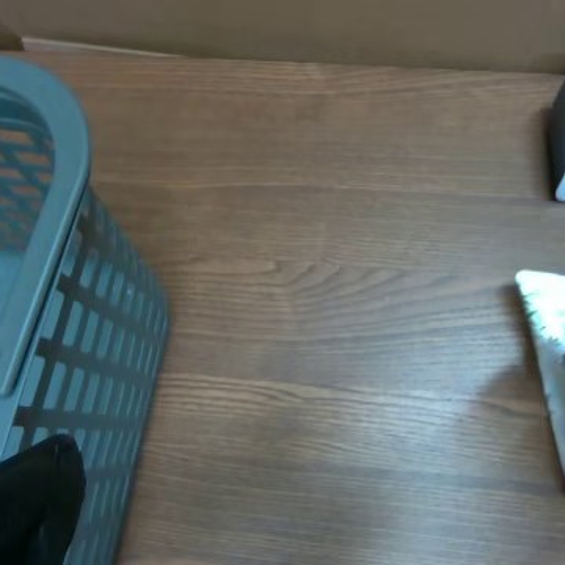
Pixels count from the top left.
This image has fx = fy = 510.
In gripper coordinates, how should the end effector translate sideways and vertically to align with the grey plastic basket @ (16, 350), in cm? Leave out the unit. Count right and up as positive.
-15, -6
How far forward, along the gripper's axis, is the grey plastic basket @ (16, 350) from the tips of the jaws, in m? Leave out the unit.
0.12
